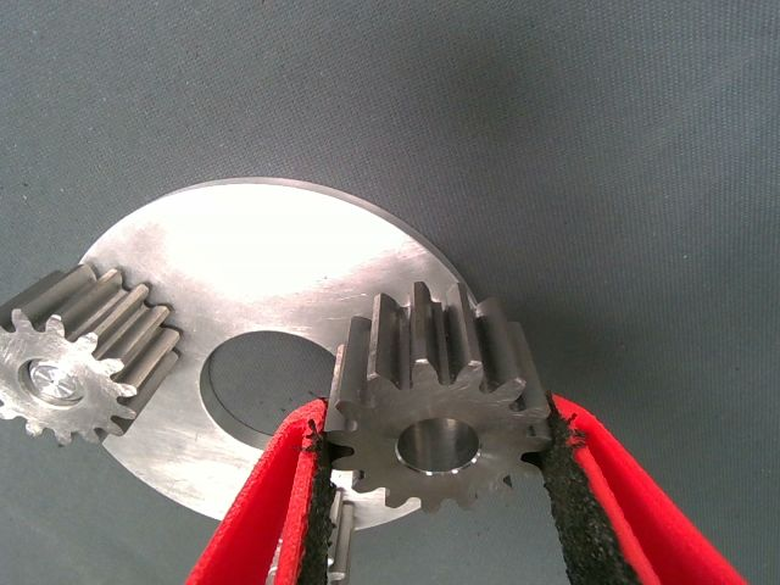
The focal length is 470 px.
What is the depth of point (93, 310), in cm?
11.8
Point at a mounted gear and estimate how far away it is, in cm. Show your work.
Pixel: (440, 399)
Endpoints: (330, 397), (546, 397)
Span in the image = 546 - 330 = 216 px
Physical span ~ 3.8 cm
Distance = focal length * physical span / span in the image = 470 * 3.8 / 216 = 8.3 cm
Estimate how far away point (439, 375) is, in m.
0.079
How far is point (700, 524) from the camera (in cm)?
18.4
